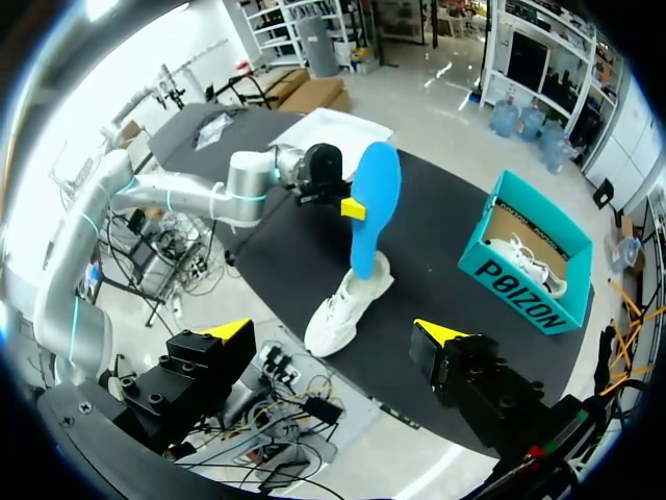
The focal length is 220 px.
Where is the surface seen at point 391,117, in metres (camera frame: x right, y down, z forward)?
(0.608, -1.373, 2.022)

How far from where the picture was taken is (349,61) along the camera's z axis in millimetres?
2639

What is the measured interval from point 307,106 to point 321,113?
1.18 metres

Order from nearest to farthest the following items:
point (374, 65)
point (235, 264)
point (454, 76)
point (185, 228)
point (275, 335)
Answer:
point (235, 264) → point (275, 335) → point (185, 228) → point (454, 76) → point (374, 65)

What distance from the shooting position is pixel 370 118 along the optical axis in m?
2.07

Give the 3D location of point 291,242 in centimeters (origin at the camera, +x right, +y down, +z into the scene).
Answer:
(-13.2, -1.0, 66.9)

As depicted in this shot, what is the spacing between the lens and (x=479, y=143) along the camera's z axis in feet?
5.49

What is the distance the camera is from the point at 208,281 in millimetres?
1565

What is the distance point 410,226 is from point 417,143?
5.171 ft

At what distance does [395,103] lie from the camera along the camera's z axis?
2.13 metres

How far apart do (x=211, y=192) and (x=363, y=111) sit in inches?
89.88

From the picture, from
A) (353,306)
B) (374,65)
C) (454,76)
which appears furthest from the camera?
(374,65)

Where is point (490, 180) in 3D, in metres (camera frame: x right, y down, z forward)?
(1.332, -0.554, 1.485)

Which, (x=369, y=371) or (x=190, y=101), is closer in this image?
(x=369, y=371)

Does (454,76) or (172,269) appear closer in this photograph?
(172,269)

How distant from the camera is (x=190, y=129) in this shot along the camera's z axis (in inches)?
51.94

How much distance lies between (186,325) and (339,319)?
1661 millimetres

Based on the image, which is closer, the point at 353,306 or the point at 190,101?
the point at 353,306

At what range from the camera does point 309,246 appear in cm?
65.2

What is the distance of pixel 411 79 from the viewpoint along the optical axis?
2386 millimetres

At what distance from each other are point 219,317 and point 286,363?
0.70 metres

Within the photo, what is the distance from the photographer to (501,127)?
1.57m

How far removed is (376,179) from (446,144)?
1.96 meters
